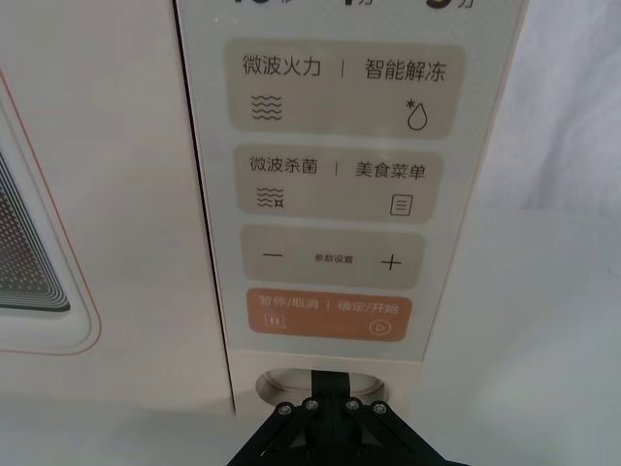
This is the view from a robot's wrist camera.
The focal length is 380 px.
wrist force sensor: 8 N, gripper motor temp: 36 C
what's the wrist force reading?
The wrist force sensor reads 8 N.

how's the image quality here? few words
Slightly soft, small text blurry

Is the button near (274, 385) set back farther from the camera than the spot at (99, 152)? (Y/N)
Y.

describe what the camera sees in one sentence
A close view of a microwave's control panel with Chinese-labelled beige keys and an orange one at the bottom, with a black gripper at the lower edge of the frame.

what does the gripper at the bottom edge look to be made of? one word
Metal

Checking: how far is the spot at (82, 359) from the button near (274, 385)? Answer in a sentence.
I get 3.4 in.

